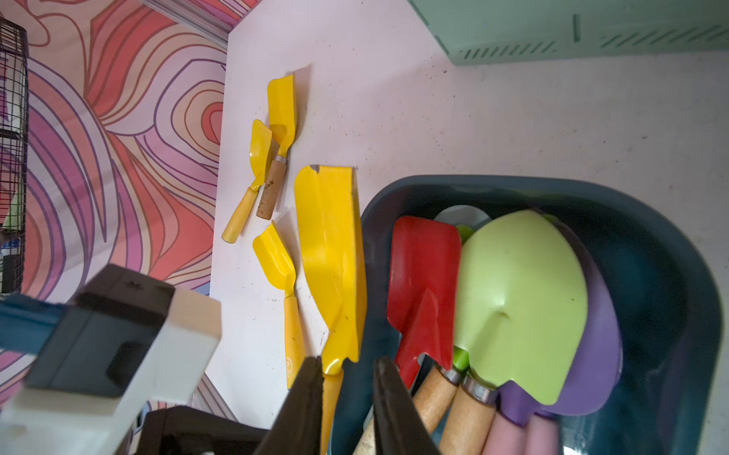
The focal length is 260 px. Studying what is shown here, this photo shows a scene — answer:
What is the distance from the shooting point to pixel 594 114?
0.156 metres

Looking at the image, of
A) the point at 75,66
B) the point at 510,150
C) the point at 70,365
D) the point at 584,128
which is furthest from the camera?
the point at 75,66

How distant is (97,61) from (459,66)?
24.70 inches

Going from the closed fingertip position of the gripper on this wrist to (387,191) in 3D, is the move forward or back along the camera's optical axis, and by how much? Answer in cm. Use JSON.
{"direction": "forward", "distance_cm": 8.1}

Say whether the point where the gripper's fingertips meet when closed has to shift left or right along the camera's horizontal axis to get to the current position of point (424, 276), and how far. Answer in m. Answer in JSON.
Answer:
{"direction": "right", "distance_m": 0.053}

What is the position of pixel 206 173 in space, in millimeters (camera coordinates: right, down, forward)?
(-349, -120, 612)

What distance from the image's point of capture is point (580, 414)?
135 millimetres

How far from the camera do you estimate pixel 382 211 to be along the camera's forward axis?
19.0cm

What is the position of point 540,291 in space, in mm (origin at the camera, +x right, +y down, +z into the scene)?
(102, 33, 138)

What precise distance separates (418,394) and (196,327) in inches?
6.18

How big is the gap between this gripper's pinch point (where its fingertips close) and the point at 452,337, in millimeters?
103

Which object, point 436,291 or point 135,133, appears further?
point 135,133

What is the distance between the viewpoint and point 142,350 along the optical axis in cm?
9.1

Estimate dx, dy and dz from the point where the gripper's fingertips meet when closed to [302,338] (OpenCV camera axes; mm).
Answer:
(-66, 84, 236)

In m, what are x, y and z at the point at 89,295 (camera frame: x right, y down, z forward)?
(-0.087, 0.021, 0.084)

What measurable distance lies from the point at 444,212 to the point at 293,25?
38.5cm

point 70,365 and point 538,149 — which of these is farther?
point 538,149

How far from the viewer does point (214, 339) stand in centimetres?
10.2

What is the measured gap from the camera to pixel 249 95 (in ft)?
1.585

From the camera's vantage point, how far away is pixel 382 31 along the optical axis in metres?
0.274

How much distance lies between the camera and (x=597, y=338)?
12.9 cm

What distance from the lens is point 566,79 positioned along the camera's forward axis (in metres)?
0.166

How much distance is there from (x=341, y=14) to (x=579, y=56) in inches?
10.55

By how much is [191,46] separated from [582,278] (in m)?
0.760

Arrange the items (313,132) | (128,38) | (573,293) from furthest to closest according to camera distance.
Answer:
(128,38) → (313,132) → (573,293)

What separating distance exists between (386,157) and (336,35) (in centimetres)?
18.2

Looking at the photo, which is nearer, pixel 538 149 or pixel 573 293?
pixel 573 293
